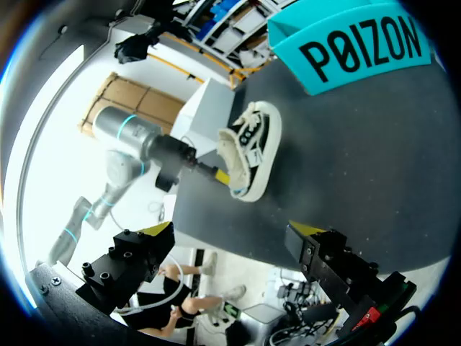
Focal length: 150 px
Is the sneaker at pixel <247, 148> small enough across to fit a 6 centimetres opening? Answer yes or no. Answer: No.
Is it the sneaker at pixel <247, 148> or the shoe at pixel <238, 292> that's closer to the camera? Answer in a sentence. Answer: I'd say the sneaker.
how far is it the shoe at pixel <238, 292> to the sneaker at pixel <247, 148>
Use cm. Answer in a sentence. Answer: The distance is about 134 centimetres.
